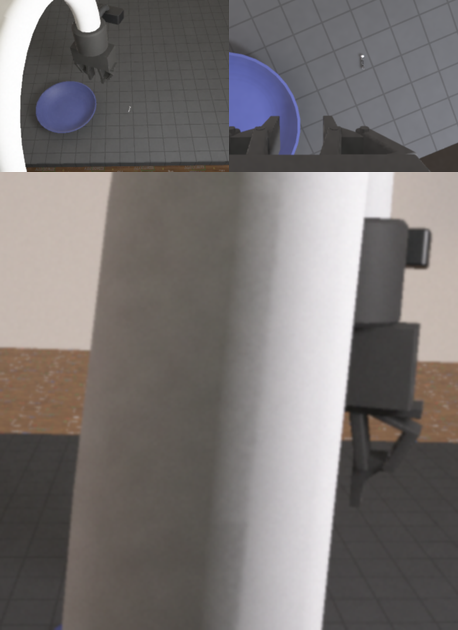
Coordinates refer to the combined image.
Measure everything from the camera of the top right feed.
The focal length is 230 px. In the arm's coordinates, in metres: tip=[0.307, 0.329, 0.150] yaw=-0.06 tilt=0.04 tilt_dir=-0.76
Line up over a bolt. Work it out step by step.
Bolt: at (362, 61)
Spot straight below the gripper: (306, 82)
Error right in the picture ≈ 0.071 m
Error up in the picture ≈ 0.026 m
Picture right, in the arm's axes = (cos(yaw), sin(yaw)) = (cos(-0.06), sin(-0.06)) = (0.998, -0.060)
Picture up, in the arm's axes = (-sin(yaw), cos(yaw)) = (0.060, 0.998)
Move = error right · picture right + error up · picture up = 0.071 · (0.998, -0.060) + 0.026 · (0.060, 0.998) = (0.072, 0.022) m
New position = tip + move = (0.307, 0.329) + (0.072, 0.022) = (0.379, 0.351) m
Length of the move = √(0.072² + 0.022²) = 0.075 m
Lined up to begin with (within 0.02 m)? 0.075 ≥ 0.02, so no
